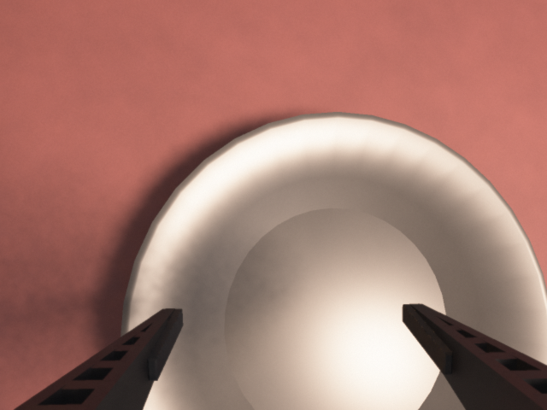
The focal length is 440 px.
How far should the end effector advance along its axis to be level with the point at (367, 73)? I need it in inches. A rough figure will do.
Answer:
4 in
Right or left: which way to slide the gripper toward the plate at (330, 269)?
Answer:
right
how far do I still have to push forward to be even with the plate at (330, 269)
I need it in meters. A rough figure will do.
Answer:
0.06 m
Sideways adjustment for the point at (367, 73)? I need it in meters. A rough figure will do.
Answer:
right by 0.05 m
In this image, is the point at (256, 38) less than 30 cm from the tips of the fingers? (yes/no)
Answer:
yes
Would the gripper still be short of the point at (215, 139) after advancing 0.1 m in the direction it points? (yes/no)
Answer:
no
